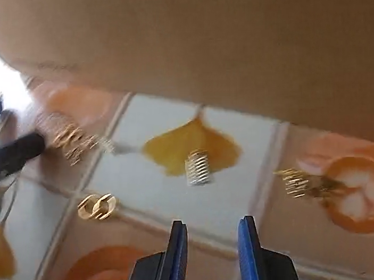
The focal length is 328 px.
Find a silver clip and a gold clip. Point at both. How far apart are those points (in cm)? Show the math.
Silver clip: pixel (198, 166), depth ≈ 16.9 cm
Gold clip: pixel (301, 183), depth ≈ 15.5 cm
Difference across the image ≈ 5.1 cm
Depth difference = 16.9 − 15.5 = 1.4 cm
Distance = √(difference across the image² + depth difference²) = √(5.1² + 1.4²) = 5.3 cm
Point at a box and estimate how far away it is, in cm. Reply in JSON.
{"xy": [240, 23], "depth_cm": 11.5}
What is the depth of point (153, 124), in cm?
18.6
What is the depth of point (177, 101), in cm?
19.0
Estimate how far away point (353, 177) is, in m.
0.151
